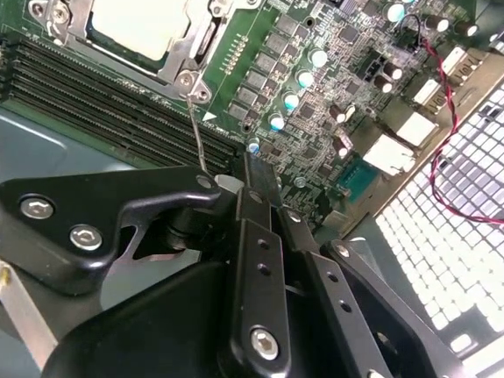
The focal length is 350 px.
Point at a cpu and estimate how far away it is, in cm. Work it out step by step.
Location: (138, 18)
Edges: (92, 24), (188, 24)
Apparent span = 188 - 92 = 96 px
Real span ≈ 4.8 cm
Distance from the camera = focal length · real span / apparent span = 350 · 4.8 / 96 = 17.5 cm
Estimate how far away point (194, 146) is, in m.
0.215
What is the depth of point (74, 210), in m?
0.076
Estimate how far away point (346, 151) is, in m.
0.205
